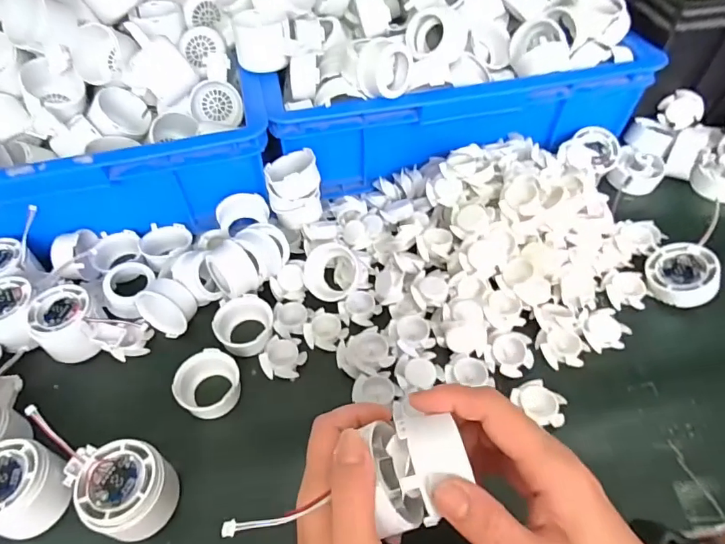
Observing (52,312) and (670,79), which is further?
(670,79)

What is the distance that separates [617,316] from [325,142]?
1.078ft

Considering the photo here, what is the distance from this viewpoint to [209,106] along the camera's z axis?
21.65 inches

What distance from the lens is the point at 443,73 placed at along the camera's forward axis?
484 millimetres

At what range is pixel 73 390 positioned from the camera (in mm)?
408

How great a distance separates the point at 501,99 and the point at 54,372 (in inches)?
19.89

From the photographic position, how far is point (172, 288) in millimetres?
434

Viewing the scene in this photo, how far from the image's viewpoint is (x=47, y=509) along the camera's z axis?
0.323 meters

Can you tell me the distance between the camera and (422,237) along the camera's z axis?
47.3 centimetres

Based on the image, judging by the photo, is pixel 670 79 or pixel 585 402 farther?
pixel 670 79

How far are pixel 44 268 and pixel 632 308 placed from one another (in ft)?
1.898

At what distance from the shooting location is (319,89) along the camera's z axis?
49.6 cm

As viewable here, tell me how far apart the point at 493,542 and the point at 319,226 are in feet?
1.125

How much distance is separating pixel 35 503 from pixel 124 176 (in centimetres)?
28.3

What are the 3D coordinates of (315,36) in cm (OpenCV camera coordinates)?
(-5.2, -25.5, 51.1)

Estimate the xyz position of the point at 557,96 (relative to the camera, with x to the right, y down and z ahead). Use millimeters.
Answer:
(203, -184, 513)

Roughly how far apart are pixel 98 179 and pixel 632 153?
22.64 inches

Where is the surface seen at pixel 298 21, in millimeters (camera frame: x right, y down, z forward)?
(-71, -272, 512)

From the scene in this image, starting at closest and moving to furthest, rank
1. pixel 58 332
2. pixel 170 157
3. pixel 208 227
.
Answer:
pixel 58 332 < pixel 170 157 < pixel 208 227

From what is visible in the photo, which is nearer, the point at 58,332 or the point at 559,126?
the point at 58,332

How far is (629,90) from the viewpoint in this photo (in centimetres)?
52.7

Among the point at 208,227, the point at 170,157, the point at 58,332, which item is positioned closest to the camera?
the point at 58,332

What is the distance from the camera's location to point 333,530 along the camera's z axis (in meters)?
0.219
